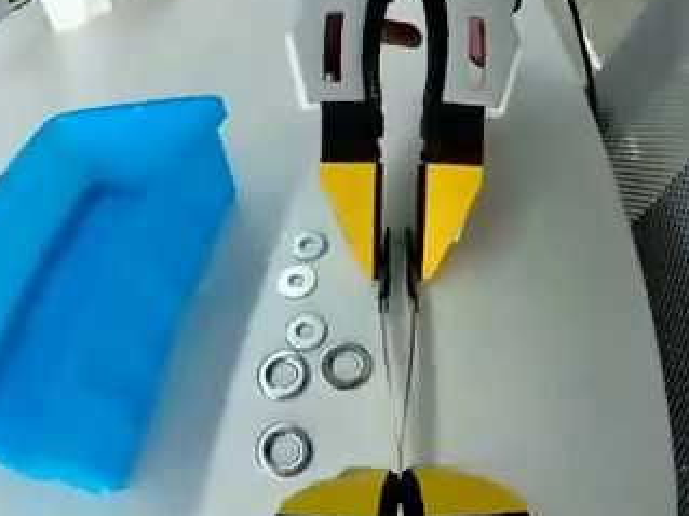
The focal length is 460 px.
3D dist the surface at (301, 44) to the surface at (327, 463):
14.4 centimetres
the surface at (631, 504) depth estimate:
11.3 centimetres
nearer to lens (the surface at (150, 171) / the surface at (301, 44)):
the surface at (301, 44)
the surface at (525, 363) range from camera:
15.3 centimetres
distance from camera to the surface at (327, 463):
14.0 centimetres
